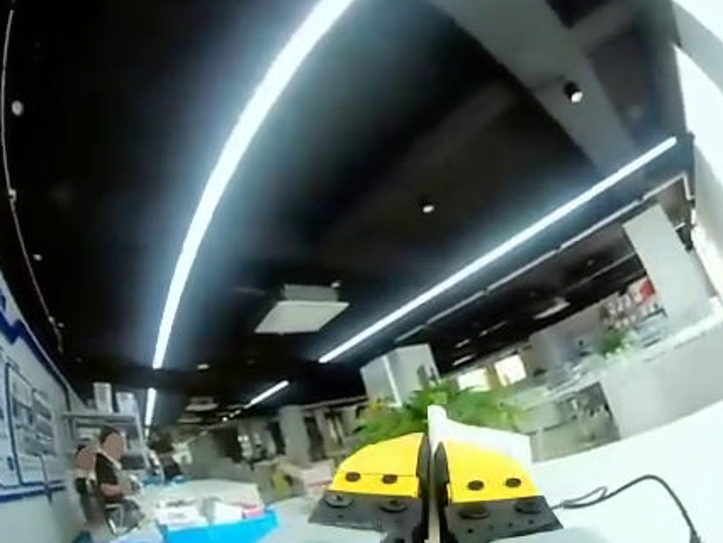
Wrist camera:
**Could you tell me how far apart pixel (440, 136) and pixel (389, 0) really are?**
117 centimetres

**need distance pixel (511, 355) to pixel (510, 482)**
537 centimetres

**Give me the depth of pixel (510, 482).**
7 centimetres

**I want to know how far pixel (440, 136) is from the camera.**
252 centimetres

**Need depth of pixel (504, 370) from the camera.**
479 centimetres

